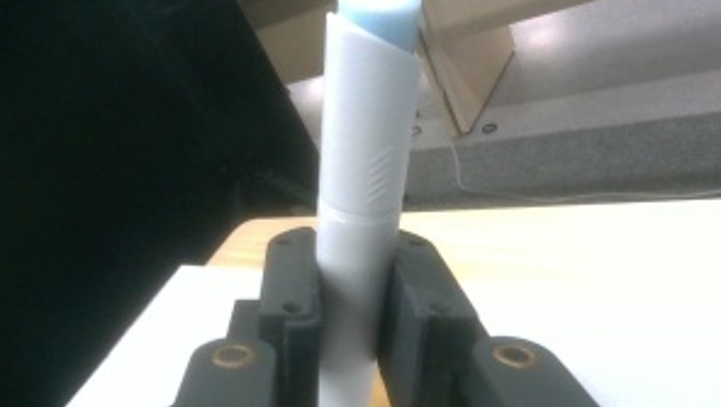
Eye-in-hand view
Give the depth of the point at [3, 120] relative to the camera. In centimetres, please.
Approx. 106.4 cm

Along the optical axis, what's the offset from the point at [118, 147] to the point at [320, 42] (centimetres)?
Approx. 56.7 cm

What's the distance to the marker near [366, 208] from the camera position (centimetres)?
Approx. 8.4 cm

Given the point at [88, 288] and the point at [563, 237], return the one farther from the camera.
The point at [88, 288]

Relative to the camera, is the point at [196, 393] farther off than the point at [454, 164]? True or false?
False

